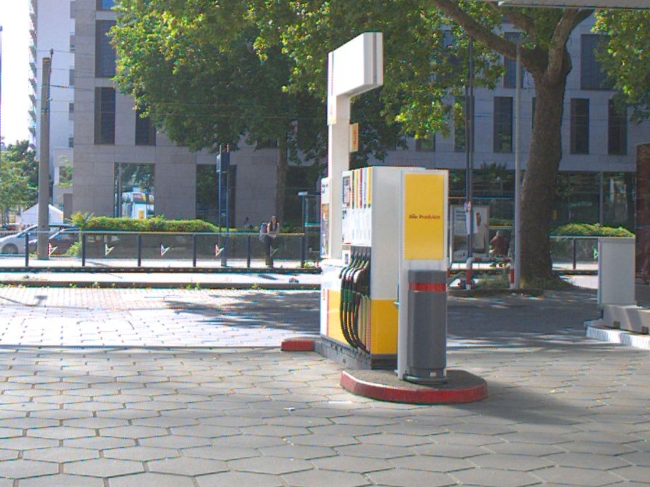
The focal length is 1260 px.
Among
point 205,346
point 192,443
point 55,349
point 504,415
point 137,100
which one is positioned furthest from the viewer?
point 137,100

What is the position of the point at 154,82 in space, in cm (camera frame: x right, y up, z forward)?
(-841, 761, 6163)

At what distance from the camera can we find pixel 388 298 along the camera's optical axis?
11.8m

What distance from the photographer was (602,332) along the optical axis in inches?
671

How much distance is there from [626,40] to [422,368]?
2674cm

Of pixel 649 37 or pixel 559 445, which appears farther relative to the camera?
pixel 649 37

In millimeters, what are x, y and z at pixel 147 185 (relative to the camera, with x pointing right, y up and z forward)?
(-10908, 3384, 76759)

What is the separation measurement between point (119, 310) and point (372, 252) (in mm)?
11021

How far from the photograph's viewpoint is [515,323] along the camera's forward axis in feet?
63.0

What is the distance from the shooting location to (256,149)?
213 ft

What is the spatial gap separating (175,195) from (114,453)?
6966 centimetres

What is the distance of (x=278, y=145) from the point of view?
63.6m

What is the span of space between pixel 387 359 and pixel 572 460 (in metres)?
4.08

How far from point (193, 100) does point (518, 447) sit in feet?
179

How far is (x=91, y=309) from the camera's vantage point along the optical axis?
2207 centimetres

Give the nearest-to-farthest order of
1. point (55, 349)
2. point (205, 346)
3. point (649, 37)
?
point (55, 349) → point (205, 346) → point (649, 37)

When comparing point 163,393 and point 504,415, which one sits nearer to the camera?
point 504,415

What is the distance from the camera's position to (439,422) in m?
9.44

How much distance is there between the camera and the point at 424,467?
7615mm

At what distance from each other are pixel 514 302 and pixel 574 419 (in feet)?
48.2

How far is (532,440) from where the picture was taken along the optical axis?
866 centimetres

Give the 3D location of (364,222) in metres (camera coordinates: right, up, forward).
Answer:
(0.38, 0.20, 12.28)
